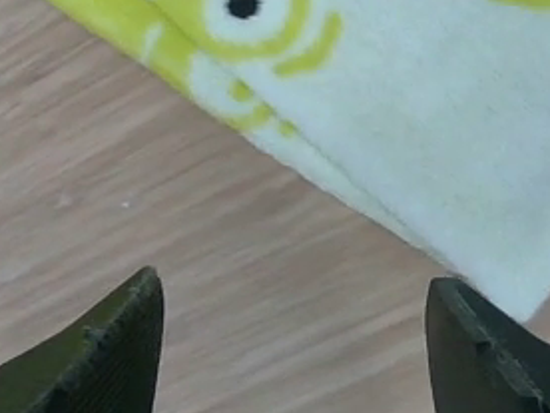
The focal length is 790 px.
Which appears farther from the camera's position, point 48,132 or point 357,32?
point 48,132

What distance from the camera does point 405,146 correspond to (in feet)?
0.67

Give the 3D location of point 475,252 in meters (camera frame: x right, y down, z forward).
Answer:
(0.052, 0.012, 0.203)

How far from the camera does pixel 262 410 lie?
0.24m

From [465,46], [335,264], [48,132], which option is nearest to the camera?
[465,46]

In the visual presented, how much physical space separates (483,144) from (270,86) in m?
0.06

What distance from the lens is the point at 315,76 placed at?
0.21m

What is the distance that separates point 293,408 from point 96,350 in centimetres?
13.6

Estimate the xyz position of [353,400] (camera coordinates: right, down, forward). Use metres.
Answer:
(0.023, 0.057, 0.229)

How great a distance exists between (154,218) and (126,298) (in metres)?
0.11

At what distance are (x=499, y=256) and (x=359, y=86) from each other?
0.189ft

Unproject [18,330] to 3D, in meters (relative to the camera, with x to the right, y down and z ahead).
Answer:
(-0.082, 0.040, 0.256)

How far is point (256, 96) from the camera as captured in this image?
21.7 cm

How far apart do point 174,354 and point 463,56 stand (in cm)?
12.3

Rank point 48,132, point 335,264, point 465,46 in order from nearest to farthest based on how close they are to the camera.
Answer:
point 465,46 → point 335,264 → point 48,132

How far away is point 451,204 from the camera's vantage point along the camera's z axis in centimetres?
20.3

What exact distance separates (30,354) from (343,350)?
5.31 inches

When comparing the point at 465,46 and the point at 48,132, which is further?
the point at 48,132

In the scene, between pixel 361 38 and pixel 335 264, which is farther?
pixel 335 264

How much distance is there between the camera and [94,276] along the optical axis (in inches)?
9.73

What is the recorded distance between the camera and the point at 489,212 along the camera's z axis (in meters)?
0.20

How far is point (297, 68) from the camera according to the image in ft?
0.69

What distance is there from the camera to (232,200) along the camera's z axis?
233mm
